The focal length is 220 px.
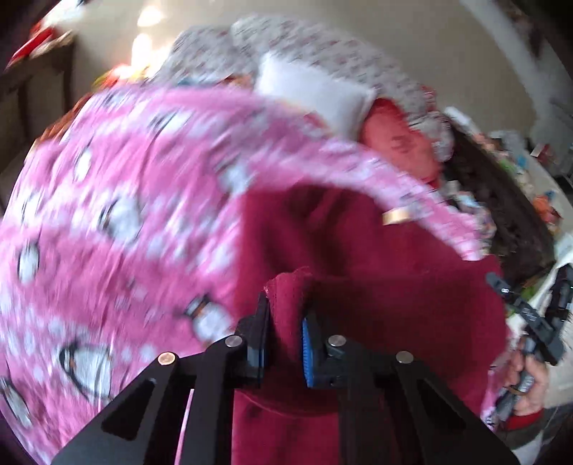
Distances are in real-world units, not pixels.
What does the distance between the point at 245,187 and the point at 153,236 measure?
0.101 m

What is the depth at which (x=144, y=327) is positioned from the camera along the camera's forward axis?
5.59 inches

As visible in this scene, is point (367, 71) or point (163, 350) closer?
point (163, 350)

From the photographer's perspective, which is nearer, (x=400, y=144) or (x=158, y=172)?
(x=158, y=172)

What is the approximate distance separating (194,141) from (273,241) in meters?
0.145

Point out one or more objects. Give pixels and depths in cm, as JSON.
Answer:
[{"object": "pink penguin-print blanket", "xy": [107, 200], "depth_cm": 16.3}, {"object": "dark red fleece garment", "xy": [358, 250], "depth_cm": 21.9}, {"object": "small yellow label", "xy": [395, 215], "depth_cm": 25.8}]

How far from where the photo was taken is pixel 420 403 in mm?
43

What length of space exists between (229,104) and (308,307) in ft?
0.992

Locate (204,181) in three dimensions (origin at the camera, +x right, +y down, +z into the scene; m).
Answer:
(-0.076, -0.055, 0.192)

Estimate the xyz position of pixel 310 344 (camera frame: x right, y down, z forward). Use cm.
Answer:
(1.0, 4.0, 7.6)

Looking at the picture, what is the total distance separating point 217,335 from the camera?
0.550 ft

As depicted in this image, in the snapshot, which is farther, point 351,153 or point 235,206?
point 351,153

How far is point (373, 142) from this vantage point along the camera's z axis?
701 millimetres

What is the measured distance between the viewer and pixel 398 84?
64.9 cm

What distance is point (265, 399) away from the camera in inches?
3.34

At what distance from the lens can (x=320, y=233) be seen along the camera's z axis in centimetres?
20.9

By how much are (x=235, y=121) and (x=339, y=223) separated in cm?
19.1

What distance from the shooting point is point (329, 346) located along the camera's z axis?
7.5cm
